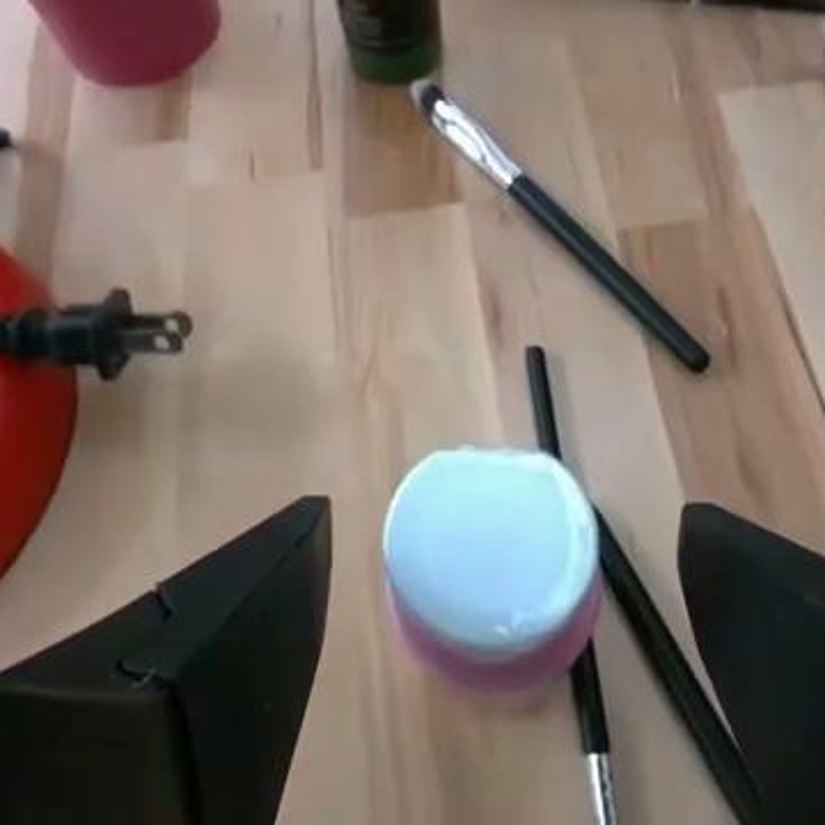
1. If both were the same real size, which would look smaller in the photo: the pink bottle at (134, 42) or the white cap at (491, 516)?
The pink bottle
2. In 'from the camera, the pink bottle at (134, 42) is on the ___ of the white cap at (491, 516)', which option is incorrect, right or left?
Right
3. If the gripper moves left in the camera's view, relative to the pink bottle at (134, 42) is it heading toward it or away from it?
Toward it
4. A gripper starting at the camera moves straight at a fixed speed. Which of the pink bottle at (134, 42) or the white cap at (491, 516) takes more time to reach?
The pink bottle
